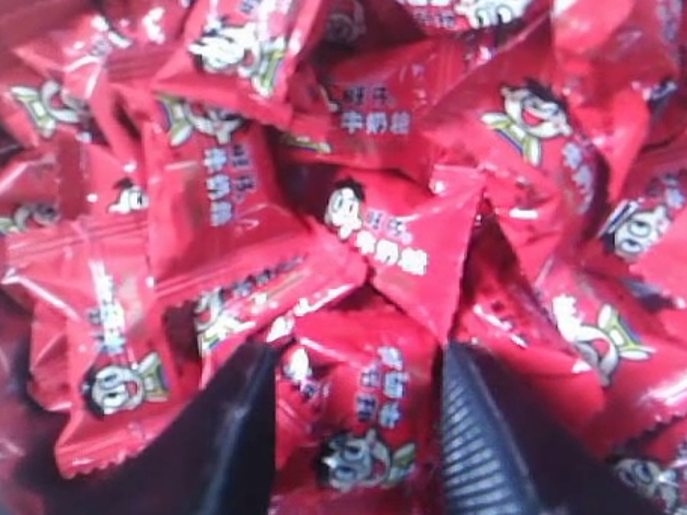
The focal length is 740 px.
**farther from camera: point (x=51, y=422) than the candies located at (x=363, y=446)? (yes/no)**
Yes

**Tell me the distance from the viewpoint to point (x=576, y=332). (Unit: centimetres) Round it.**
13

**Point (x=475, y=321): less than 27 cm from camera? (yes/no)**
Yes

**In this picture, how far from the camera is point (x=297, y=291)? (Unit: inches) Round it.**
5

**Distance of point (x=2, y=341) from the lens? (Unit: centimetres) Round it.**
15

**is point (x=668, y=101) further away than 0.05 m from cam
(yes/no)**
Yes

